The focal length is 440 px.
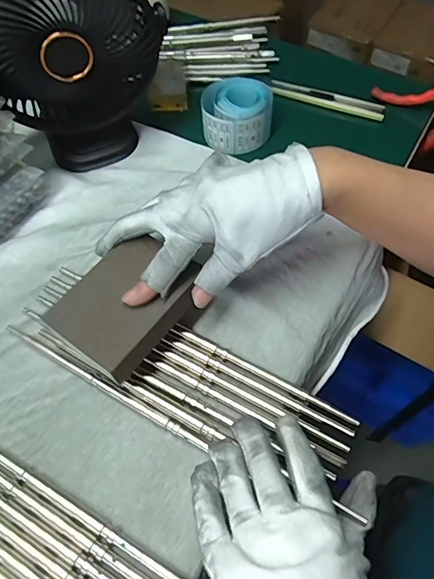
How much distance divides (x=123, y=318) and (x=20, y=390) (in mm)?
106

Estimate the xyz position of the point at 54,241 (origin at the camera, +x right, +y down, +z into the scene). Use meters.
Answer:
(-0.145, -0.043, 0.388)

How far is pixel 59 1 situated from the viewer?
0.336 m

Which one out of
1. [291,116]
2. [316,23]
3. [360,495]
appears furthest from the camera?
[316,23]

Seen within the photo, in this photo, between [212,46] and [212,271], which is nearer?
[212,271]

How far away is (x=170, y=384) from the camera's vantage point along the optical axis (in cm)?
31.4

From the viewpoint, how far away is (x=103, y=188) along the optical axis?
0.409m

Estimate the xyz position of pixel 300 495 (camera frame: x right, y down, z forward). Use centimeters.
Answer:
(4.8, 11.7, 24.7)

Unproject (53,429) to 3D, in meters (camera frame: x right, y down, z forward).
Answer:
(-0.116, 0.099, 0.309)

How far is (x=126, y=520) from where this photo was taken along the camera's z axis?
0.907 feet

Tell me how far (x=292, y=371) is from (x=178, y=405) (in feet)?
0.284

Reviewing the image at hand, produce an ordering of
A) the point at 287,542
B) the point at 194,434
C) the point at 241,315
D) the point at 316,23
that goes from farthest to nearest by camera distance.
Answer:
the point at 316,23
the point at 241,315
the point at 194,434
the point at 287,542

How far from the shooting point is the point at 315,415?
0.982 ft

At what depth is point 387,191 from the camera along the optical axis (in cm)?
27.5

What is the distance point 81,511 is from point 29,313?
0.157 m

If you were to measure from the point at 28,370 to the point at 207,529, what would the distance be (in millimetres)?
180

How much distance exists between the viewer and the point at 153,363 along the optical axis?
0.323m

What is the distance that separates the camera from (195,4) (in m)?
1.270

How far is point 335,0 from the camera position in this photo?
112.4 cm

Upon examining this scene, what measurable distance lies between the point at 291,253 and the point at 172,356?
13.4 cm

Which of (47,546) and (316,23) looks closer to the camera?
(47,546)

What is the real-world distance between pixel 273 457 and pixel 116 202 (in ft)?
0.866

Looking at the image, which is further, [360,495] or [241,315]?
[241,315]
